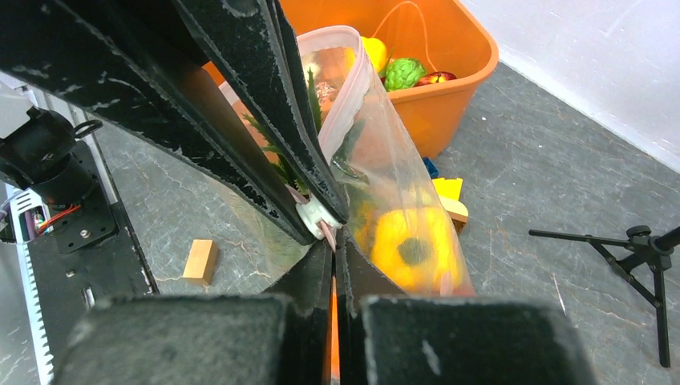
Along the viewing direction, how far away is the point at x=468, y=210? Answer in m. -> 0.480 m.
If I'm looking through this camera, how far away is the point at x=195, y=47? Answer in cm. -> 8.8 cm.
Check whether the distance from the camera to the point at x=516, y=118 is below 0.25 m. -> No.
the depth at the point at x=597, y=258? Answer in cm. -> 43.9 cm.
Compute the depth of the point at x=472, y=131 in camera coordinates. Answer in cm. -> 56.6 cm.
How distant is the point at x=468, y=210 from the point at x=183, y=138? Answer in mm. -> 453 mm.
